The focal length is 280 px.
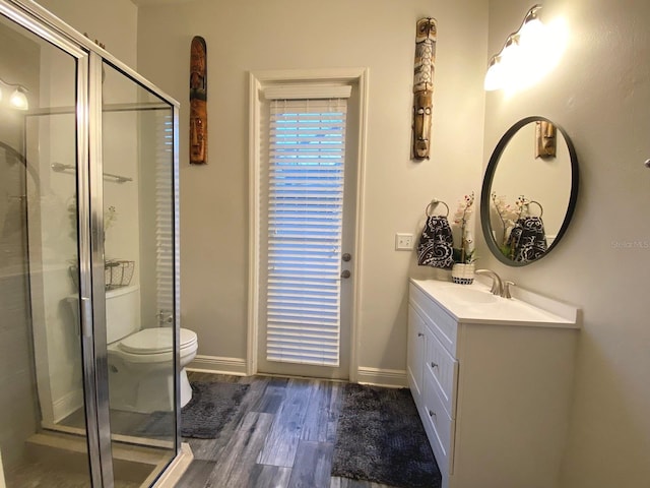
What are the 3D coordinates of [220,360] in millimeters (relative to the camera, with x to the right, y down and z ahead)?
(-819, 915, 2178)

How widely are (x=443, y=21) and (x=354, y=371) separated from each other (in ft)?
8.32

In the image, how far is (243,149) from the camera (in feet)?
6.77

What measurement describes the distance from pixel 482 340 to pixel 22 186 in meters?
2.15

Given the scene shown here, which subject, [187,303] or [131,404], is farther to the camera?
[187,303]

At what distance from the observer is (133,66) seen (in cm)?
212

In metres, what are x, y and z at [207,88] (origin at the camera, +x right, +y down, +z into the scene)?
(-0.88, -1.16, 2.07)

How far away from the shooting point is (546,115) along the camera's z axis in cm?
135

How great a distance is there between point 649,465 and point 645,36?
1.35 meters

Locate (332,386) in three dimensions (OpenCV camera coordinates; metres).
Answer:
(0.06, 1.04, 2.03)

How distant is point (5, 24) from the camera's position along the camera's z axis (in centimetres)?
103

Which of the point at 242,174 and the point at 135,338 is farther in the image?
the point at 242,174

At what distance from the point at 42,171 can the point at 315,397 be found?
78.1 inches

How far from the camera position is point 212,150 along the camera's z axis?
6.86 feet

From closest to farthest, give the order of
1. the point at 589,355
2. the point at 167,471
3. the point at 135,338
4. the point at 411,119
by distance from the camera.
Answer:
the point at 589,355, the point at 167,471, the point at 135,338, the point at 411,119

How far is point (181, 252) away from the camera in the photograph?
218 cm

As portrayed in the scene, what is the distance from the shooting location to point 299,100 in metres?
2.02

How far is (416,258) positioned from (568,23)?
1.39 meters

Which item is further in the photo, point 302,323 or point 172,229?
point 302,323

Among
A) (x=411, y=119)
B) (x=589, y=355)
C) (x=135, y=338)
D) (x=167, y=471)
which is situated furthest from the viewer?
(x=411, y=119)

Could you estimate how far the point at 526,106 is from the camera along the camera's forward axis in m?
1.50

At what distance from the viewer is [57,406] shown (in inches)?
52.6

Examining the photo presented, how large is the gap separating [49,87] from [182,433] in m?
1.87
